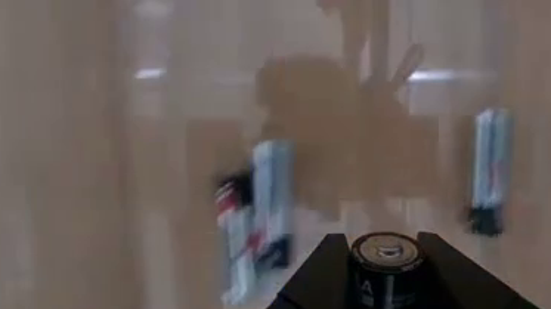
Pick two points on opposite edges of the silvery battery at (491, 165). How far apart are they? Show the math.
Physical size ≈ 5.3 cm
Edge pixels: (487, 234), (495, 108)
Size in the image = sqrt((495 - 487)^2 + (234 - 108)^2) = 126 px
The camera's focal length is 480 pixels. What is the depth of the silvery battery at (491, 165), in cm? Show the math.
Distance from the camera = focal length * physical size / size in the image = 480 * 5.3 / 126 = 20.2 cm
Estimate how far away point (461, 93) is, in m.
0.195
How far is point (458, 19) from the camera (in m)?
0.190
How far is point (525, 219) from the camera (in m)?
0.205
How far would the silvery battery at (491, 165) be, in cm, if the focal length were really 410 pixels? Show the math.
Distance from the camera = focal length * physical size / size in the image = 410 * 5.3 / 126 = 17.2 cm
